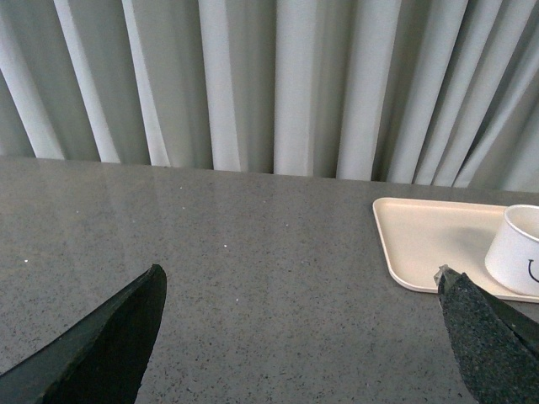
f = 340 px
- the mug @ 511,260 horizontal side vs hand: right
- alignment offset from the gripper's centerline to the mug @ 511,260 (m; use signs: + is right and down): [0.282, 0.185]
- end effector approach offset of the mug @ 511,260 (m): 0.235
